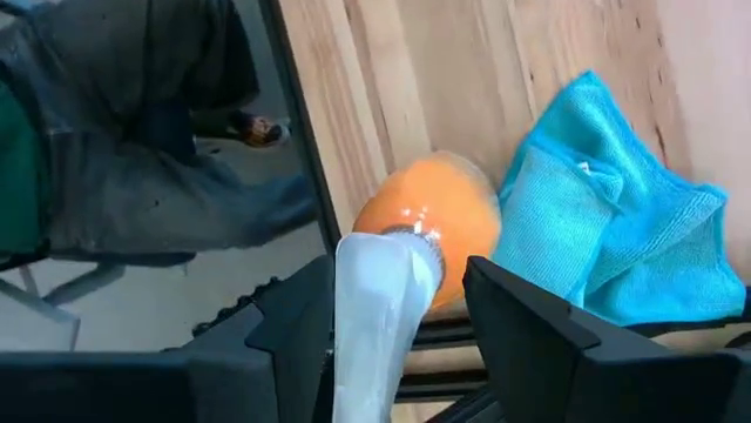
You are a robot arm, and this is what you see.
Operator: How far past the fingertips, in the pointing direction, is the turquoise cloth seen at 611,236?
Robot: 161 millimetres
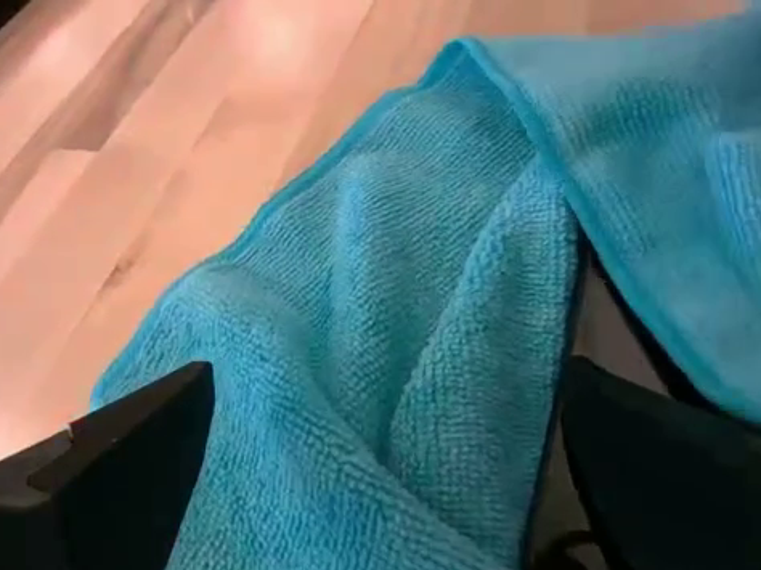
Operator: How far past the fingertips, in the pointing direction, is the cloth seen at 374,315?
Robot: 25 millimetres
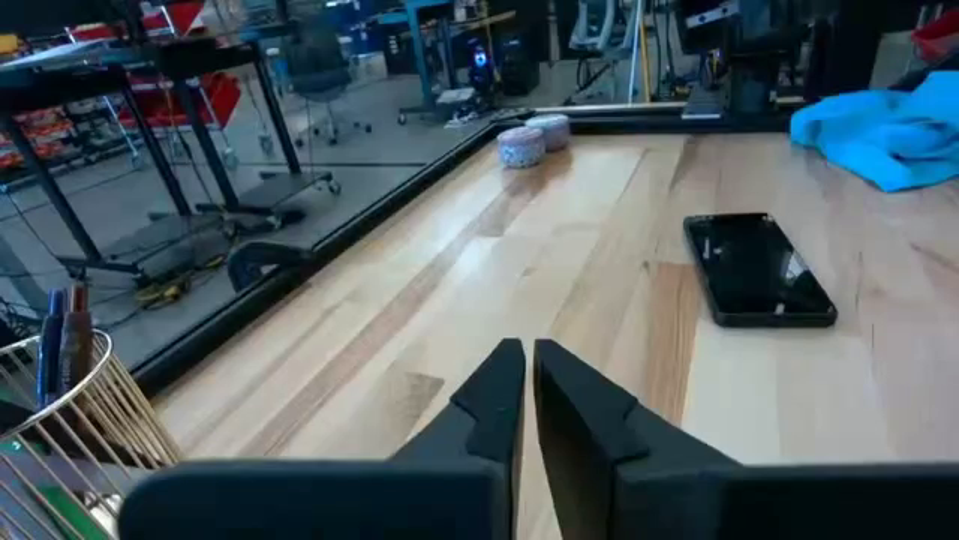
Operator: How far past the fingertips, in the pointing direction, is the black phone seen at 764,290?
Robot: 216 millimetres
